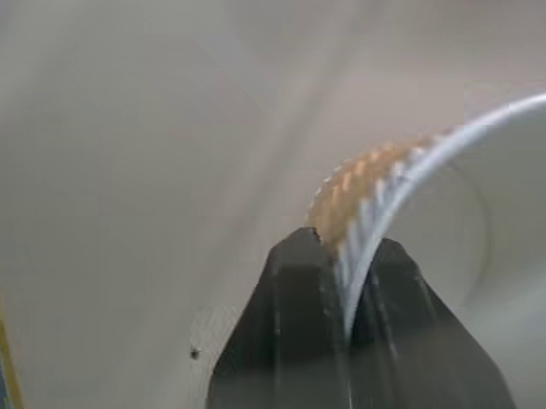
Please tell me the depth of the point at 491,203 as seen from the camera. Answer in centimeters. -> 15 cm or so.
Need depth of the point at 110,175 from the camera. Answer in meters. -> Depth: 0.17 m.
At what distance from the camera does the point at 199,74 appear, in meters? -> Estimated at 0.17 m.
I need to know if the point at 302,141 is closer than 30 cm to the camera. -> Yes.
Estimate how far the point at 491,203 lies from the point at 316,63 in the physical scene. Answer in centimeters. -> Approximately 7 cm.
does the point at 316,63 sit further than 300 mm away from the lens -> No.
